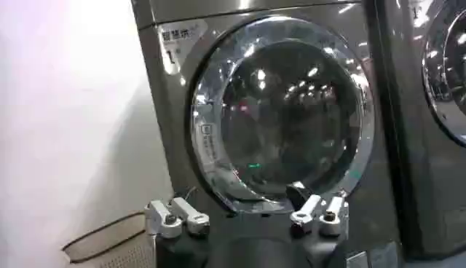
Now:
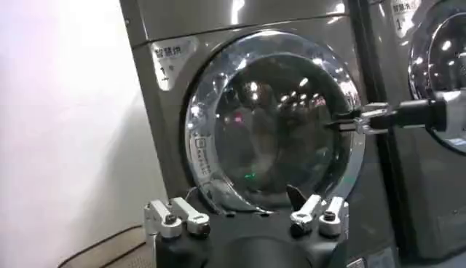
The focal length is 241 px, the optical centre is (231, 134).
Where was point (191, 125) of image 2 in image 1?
[196, 112]
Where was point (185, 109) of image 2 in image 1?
[191, 95]
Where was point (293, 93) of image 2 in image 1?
[302, 83]
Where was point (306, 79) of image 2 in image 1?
[315, 69]
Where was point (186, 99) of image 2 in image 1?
[192, 85]
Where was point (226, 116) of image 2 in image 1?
[232, 105]
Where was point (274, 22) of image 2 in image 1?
[285, 7]
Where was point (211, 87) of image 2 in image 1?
[218, 74]
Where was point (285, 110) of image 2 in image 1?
[292, 100]
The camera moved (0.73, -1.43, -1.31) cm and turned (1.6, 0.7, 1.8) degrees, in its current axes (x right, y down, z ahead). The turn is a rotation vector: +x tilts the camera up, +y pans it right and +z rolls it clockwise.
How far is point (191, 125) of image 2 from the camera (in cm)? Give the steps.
Match in image 1: (196, 112)
Lens distortion: small
With the camera's turn undone = (196, 112) rotated by (-1.6, -0.7, -1.8) degrees = (192, 120)
Shift in y = 120 − 125 = -5 px, too small to triangulate
Estimated depth ≈ 59.7 cm
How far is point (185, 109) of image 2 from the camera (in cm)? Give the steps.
Match in image 1: (191, 95)
Lens distortion: small
With the camera's turn undone = (191, 95) rotated by (-1.6, -0.7, -1.8) degrees = (187, 103)
Shift in y = 103 − 109 = -6 px, too small to triangulate
Estimated depth ≈ 60.4 cm
